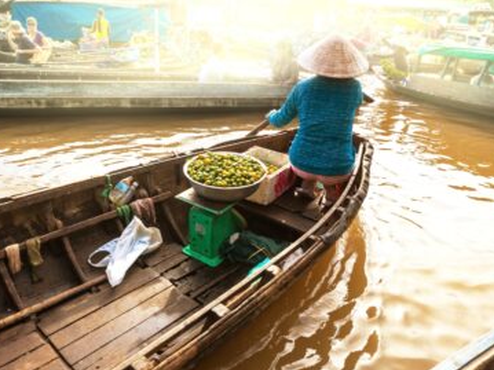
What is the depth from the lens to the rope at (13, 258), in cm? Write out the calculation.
Opposite edges: (10, 244), (18, 273)
Physical size across the view ≈ 30.2 cm
Apparent size = √((18 − 10)² + (273 − 244)²) = 30 px
Focal length ≈ 380 px
Depth = focal length × physical size / apparent size = 380 × 30.2 / 30 = 382.5 cm
